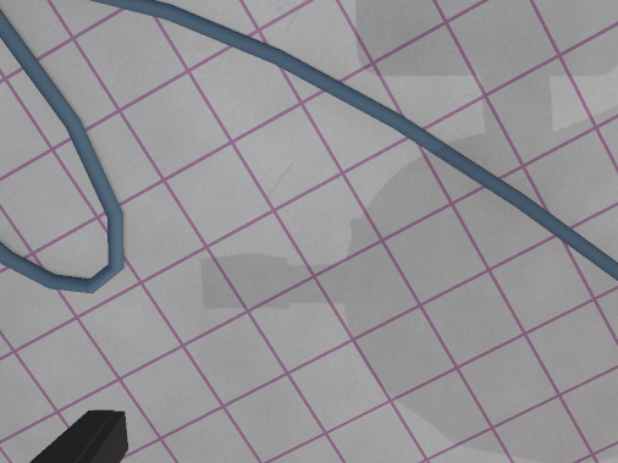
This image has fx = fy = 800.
Q1. How far must the arm move sideways so the gripper is aligned with pixel <202, 285>?
(A) 2 in to the right
(B) 2 in to the left
A1. B

Q2. Looking at the gripper, is pixel <340, 434> off to its left or its right?
(A) left
(B) right
A2. A

Q3. how far up or down should you move the gripper, in its own frame, to line up on pixel <340, 434>?
(A) 2 in down
(B) 2 in up
A3. A

Q4. Which direction and how far sideways to align the fingertips with pixel <608, 384>?
(A) 2 in to the left
(B) 2 in to the right
A4. B

Q5. In the approach direction, what's the distance between the fingertips and pixel <340, 434>?
(A) 3 in
(B) 7 in
(C) 14 in
(D) 31 in
A5. A

Q6. How far is it, along the gripper's heading, from the fingertips to pixel <202, 285>? A rough figure will do.
A6. 3 in

